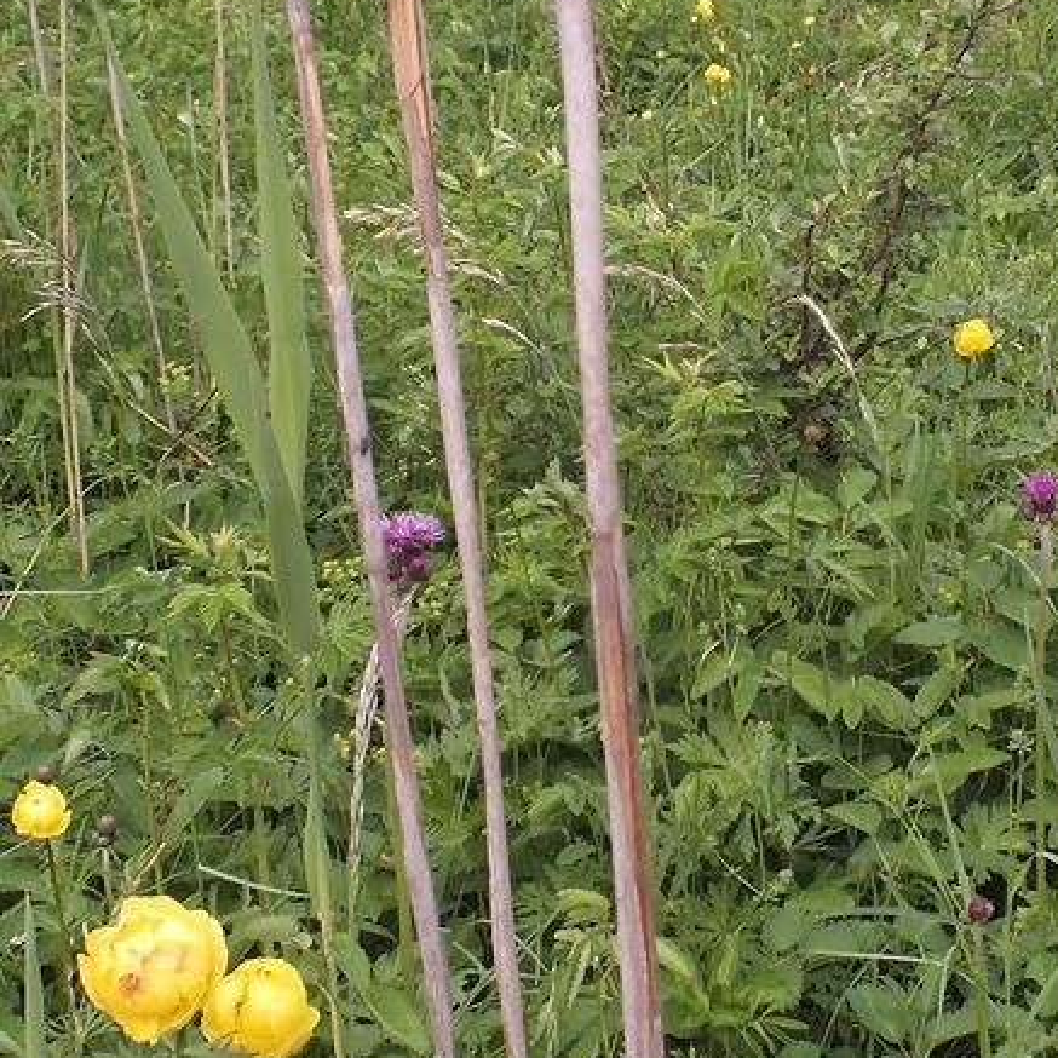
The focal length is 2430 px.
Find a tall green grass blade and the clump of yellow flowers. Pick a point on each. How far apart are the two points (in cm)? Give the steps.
Tall green grass blade: pixel (231, 381), depth ≈ 99.5 cm
Clump of yellow flowers: pixel (192, 981), depth ≈ 94.1 cm
Difference in the image plane ≈ 23.4 cm
Depth difference = 99.5 − 94.1 = 5.4 cm
Total distance = √(difference in the image plane² + depth difference²) = √(23.4² + 5.4²) = 24.0 cm
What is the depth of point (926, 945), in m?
1.46
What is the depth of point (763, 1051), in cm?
139.8
